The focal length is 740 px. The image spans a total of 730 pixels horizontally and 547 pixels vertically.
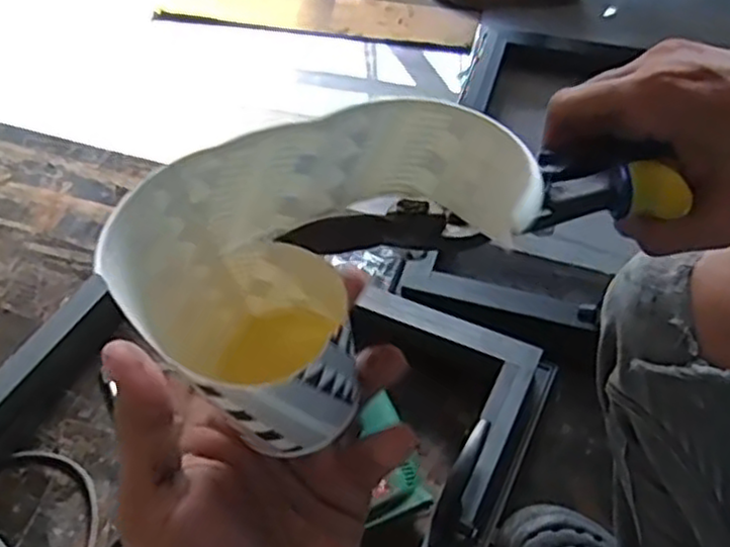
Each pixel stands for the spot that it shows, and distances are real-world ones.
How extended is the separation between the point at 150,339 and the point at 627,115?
20.8 cm

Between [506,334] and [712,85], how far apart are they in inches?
23.44

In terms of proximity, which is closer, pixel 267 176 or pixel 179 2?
pixel 267 176

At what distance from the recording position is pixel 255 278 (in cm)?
27.6

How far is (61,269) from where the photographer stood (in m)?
1.03

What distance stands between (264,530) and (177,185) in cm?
12.5

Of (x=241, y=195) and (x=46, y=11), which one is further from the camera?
(x=46, y=11)

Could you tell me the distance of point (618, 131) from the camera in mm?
312

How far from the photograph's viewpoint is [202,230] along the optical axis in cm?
25.6

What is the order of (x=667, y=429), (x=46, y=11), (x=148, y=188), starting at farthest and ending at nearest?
(x=46, y=11), (x=667, y=429), (x=148, y=188)

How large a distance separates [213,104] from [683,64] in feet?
3.55

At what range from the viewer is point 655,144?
0.31 m

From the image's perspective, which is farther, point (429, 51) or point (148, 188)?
point (429, 51)

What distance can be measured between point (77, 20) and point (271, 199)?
139.4cm

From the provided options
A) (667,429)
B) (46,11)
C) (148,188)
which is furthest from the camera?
(46,11)

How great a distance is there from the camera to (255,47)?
4.311 ft

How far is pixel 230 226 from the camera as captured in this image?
0.26 metres

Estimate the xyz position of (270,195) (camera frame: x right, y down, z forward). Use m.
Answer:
(-0.033, -0.027, 0.259)

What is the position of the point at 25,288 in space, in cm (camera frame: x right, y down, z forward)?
(-46.3, 2.1, 100.9)

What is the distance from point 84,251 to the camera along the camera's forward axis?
1.05m

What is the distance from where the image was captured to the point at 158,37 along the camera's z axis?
138.1cm

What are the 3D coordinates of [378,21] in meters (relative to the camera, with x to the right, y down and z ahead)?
(0.024, -0.451, 1.321)

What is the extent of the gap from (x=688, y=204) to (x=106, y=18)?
1393 mm
